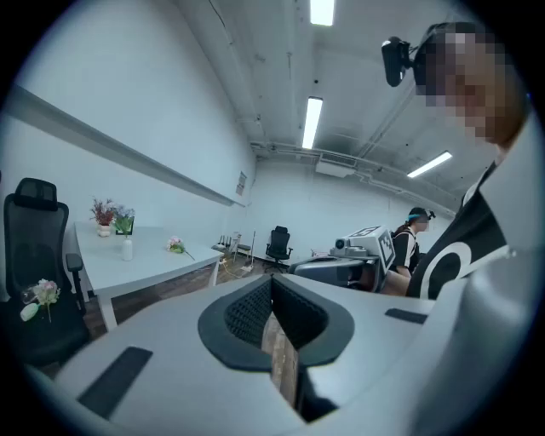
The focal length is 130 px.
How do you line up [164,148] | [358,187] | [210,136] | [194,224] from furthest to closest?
[358,187], [194,224], [210,136], [164,148]

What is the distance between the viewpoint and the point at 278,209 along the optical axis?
11.574ft

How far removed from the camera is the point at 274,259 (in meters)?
3.32

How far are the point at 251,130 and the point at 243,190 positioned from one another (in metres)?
1.48

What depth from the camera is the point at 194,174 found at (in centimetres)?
157.8

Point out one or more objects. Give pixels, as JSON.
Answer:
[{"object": "vase", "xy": [126, 248]}]

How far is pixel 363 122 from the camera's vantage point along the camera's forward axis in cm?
179.5

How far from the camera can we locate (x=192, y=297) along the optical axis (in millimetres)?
64

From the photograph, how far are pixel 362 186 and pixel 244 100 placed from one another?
3.69m

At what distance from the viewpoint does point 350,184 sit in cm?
335.1

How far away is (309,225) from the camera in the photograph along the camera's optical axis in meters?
3.36

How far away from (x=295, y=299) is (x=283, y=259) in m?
3.03

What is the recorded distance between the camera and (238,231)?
11.511 ft

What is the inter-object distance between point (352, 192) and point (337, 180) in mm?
545

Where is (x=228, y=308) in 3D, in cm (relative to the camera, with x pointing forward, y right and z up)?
(6.0, -2.3, -5.1)

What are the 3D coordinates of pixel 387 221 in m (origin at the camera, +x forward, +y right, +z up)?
(3.060, 3.492, -0.186)

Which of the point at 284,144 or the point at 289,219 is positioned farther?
the point at 289,219

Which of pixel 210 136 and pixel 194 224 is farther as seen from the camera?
pixel 194 224
